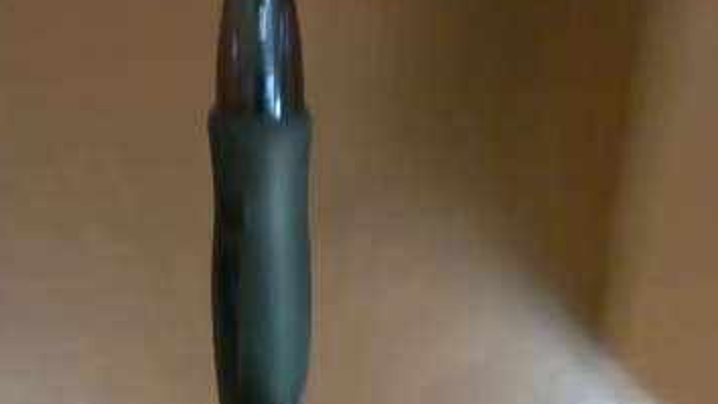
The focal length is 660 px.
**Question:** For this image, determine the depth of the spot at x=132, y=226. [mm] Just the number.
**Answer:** 203

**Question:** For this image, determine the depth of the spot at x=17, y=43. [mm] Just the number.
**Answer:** 188

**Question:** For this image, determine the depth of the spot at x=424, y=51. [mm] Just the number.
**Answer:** 208

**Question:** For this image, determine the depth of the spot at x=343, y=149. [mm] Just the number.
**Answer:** 209

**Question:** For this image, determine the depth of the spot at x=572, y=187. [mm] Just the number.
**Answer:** 224

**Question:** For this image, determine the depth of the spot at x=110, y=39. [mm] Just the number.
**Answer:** 192

